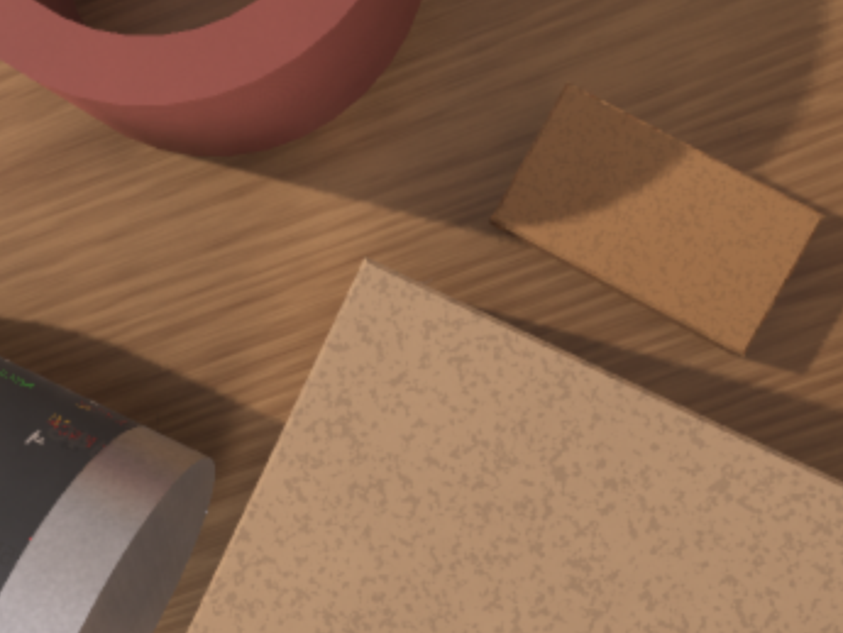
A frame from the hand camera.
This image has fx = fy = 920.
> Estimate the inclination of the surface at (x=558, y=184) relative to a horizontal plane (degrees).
0 deg.
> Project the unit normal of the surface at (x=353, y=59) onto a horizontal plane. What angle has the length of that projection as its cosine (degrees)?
0 deg.
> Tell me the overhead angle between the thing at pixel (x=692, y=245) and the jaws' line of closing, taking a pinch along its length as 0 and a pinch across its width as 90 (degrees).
30 deg.
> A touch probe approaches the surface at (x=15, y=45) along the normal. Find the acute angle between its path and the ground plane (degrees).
90 deg.
